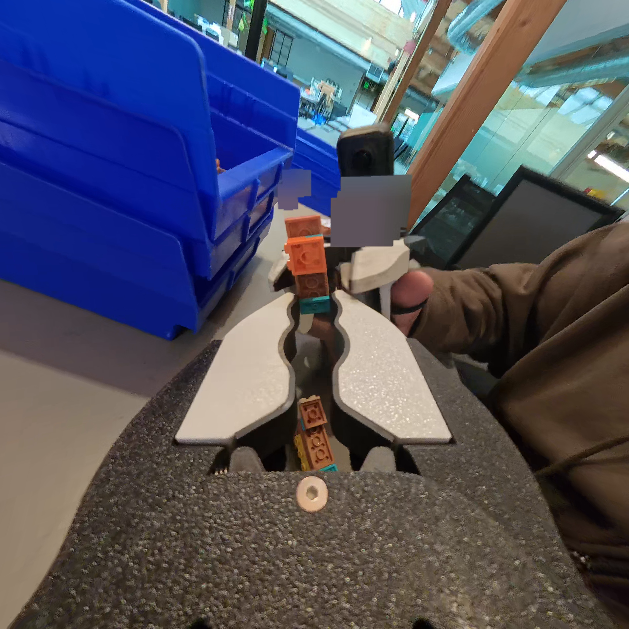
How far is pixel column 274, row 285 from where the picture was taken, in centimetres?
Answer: ~13.3 centimetres
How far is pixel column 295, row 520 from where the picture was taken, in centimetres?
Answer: ~4.6 centimetres
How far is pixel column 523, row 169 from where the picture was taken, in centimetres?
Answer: ~66.4 centimetres
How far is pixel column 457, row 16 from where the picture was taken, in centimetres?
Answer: ~444.5 centimetres
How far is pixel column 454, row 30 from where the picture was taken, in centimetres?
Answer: ~419.3 centimetres
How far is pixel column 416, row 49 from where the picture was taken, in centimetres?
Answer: ~428.4 centimetres
